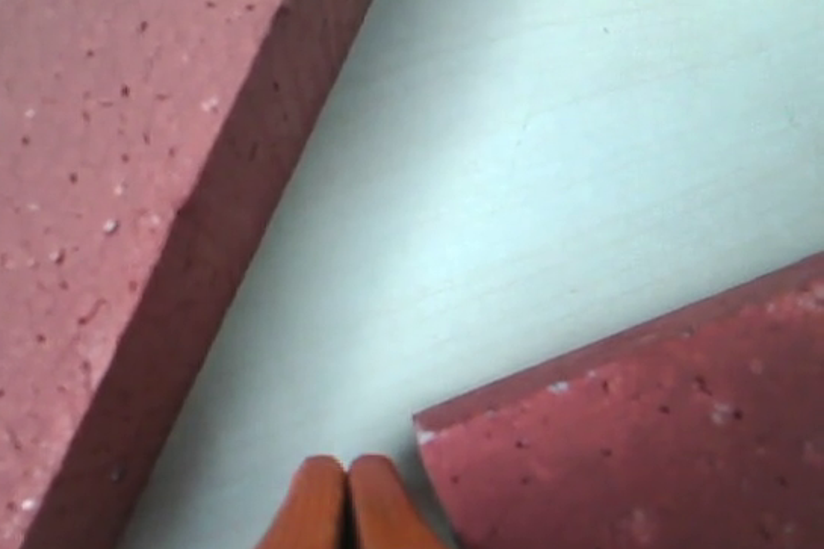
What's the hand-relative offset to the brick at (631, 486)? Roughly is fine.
4 centimeters to the right, then 2 centimeters up, then 2 centimeters back.
